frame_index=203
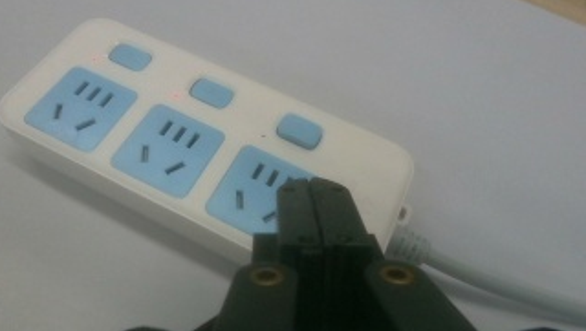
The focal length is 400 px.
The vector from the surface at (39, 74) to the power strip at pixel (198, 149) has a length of 7.9 centimeters.
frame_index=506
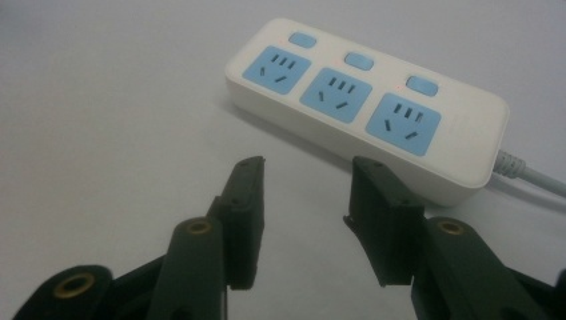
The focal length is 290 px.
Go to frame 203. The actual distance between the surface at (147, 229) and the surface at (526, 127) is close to 20.6 centimeters.
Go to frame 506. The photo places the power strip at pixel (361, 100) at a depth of 17.2 centimeters.
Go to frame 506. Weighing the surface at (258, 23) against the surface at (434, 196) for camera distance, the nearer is the surface at (434, 196).
